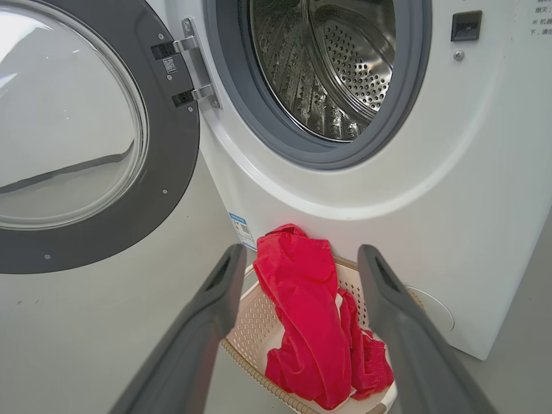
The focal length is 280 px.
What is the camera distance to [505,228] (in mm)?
267

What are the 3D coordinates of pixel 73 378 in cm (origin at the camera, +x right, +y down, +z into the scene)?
(-41.1, 34.9, 58.3)

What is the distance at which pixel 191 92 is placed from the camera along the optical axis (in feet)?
1.592

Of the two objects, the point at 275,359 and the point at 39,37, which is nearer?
the point at 39,37

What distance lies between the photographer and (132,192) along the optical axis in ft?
1.594

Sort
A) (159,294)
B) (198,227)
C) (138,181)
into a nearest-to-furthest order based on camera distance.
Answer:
(138,181)
(159,294)
(198,227)

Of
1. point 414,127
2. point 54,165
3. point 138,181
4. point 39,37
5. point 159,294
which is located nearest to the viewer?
point 414,127

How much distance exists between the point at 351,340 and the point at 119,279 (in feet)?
2.232

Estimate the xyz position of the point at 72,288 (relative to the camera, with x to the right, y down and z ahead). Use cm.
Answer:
(-59.0, 23.6, 84.1)

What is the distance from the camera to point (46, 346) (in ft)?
2.207

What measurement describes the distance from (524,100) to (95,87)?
0.484 m

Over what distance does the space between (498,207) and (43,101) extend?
1.793ft

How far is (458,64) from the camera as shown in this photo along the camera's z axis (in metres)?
0.235

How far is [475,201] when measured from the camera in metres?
0.274

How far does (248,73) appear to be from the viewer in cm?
47.9

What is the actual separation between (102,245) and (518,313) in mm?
733

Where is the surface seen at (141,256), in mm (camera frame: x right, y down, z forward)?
(-411, 151, 891)

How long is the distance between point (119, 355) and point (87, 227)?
1.013ft

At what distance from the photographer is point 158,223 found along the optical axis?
537 millimetres

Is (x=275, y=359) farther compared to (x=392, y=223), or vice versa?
(x=275, y=359)

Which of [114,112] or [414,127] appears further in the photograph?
[114,112]

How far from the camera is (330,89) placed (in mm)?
630

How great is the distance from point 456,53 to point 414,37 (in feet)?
0.134
